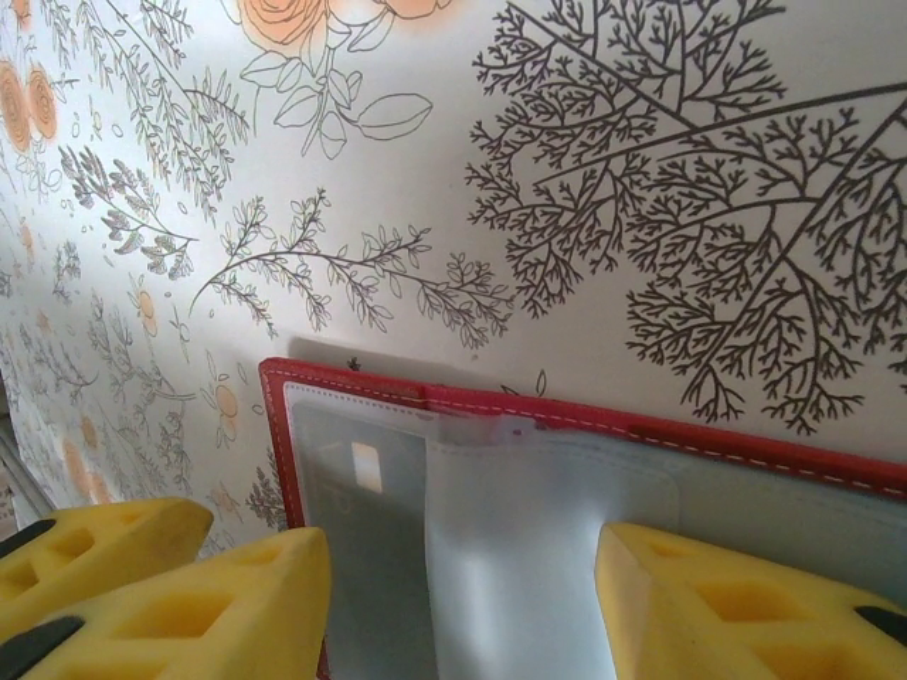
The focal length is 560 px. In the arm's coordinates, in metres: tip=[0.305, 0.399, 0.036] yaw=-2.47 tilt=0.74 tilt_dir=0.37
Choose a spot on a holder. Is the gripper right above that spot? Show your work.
Holder: pixel (567, 408)
Going straight down, the gripper lands at: (513, 514)
Gap right in the image ≈ 0.007 m
Gap up in the image ≈ 0.022 m
Image right, in the arm's axes = (cos(yaw), sin(yaw)) = (cos(-2.47), sin(-2.47)) = (-0.783, -0.622)
Image up, in the arm's axes = (-sin(yaw), cos(yaw)) = (0.622, -0.783)
Move = gap right × image right + gap up × image up = 0.007 × (-0.783, -0.622) + 0.022 × (0.622, -0.783) = (0.008, -0.022) m
Goal = tip + move = (0.305, 0.399) + (0.008, -0.022) = (0.313, 0.377) m
Distance to move = √(0.008² + (-0.022)²) = 0.023 m
Lined up (within 0.02 m)? 0.023 ≥ 0.02, so no
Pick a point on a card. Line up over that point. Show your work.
Card: pixel (362, 539)
Going straight down, the gripper lands at: (513, 514)
Gap right in the image ≈ -0.049 m
Gap up in the image ≈ -0.026 m
Image right, in the arm's axes = (cos(yaw), sin(yaw)) = (cos(-2.47), sin(-2.47)) = (-0.783, -0.622)
Image up, in the arm's axes = (-sin(yaw), cos(yaw)) = (0.622, -0.783)
Move = gap right × image right + gap up × image up = -0.049 × (-0.783, -0.622) + (-0.026) × (0.622, -0.783) = (0.022, 0.051) m
Goal = tip + move = (0.305, 0.399) + (0.022, 0.051) = (0.327, 0.450) m
Distance to move = √(0.022² + 0.051²) = 0.056 m
Already lined up (within 0.02 m)? 0.056 ≥ 0.02, so no
